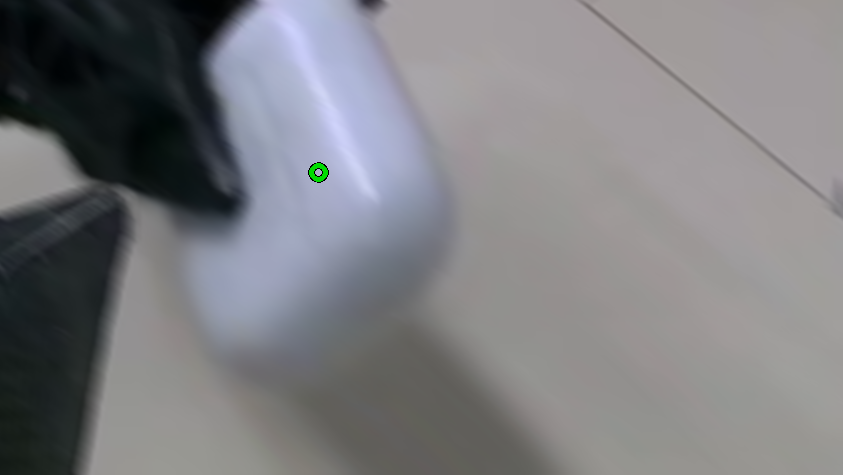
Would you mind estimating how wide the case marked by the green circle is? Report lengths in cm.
around 3.7 centimeters
